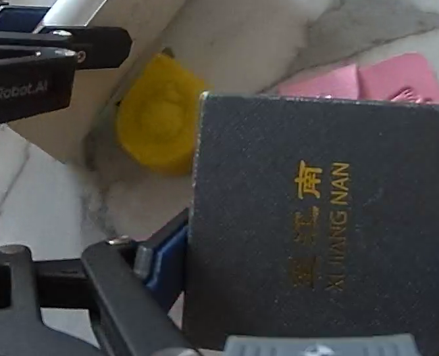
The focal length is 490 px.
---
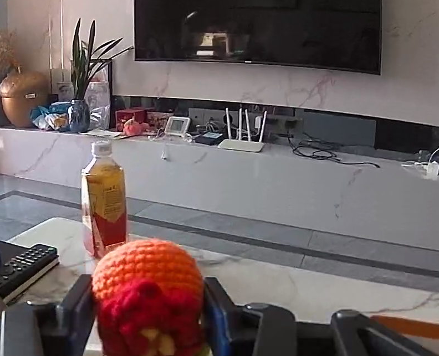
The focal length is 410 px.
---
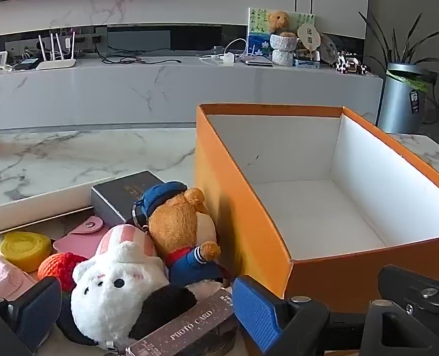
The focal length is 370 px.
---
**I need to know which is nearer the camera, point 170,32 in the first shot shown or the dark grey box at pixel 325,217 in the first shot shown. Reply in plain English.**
The dark grey box at pixel 325,217 in the first shot shown, by the look of it.

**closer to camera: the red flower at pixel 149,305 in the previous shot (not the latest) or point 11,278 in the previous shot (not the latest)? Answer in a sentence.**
The nearer one is the red flower at pixel 149,305 in the previous shot (not the latest).

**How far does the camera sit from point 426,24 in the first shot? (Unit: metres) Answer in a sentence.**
I'd estimate 0.225 m.

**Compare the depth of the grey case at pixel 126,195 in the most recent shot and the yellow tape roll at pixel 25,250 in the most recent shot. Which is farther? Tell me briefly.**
Farther: the grey case

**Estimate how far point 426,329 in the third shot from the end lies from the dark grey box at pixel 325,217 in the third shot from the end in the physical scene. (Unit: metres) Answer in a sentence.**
It's about 0.036 m.

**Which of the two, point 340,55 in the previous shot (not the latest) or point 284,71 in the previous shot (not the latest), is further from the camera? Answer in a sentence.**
Point 284,71 in the previous shot (not the latest) sits farther back.

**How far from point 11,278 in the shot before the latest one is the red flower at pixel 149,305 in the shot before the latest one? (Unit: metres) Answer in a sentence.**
They're about 0.495 m apart.

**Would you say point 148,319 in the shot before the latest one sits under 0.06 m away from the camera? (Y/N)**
N.

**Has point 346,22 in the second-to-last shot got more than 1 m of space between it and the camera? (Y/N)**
Y.

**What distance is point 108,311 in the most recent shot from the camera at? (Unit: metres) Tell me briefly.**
About 0.235 m from the camera.

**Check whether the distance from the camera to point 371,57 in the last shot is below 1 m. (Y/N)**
N.

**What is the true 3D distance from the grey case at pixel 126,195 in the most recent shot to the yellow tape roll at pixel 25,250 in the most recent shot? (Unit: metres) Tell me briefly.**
roughly 0.115 m

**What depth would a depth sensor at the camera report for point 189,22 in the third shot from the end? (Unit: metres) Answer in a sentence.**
I'd say 0.268 m.

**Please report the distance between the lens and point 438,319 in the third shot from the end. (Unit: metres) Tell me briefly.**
Approximately 0.104 m.

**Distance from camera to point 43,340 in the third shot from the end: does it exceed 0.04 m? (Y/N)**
Y.

